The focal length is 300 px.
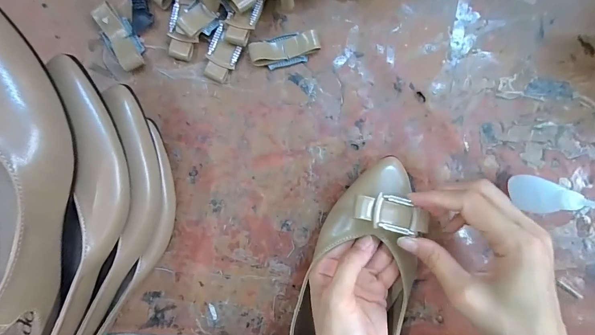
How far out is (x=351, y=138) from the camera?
29.2 centimetres

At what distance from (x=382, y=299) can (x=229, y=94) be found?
23.1cm

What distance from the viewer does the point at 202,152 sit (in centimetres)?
29.1

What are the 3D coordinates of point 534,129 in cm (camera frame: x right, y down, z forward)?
(23.1, -3.7, 29.6)

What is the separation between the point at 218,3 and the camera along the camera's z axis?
0.874ft

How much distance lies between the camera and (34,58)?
18.2 centimetres

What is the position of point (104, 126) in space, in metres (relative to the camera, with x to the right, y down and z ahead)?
(-0.134, -0.028, 0.211)

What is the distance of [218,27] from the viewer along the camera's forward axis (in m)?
0.279

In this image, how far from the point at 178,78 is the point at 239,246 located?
0.562ft

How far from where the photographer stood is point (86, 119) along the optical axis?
0.204m

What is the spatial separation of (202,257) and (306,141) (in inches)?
5.85

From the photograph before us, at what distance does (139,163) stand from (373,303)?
8.69 inches

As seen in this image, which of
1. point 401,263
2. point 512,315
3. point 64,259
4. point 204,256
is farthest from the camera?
point 204,256

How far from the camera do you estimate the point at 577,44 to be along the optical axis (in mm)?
295

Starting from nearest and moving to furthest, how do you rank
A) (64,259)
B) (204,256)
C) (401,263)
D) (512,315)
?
1. (512,315)
2. (64,259)
3. (401,263)
4. (204,256)

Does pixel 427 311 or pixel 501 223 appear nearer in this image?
pixel 501 223

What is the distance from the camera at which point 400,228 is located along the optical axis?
0.763 ft

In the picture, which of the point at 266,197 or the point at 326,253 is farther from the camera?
the point at 266,197

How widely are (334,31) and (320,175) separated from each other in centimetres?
13.7

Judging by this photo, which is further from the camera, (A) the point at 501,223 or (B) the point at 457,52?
(B) the point at 457,52

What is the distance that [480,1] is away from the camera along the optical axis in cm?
29.2

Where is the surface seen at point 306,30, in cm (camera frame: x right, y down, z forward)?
(0.9, -12.9, 28.6)

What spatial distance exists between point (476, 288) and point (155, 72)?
318mm
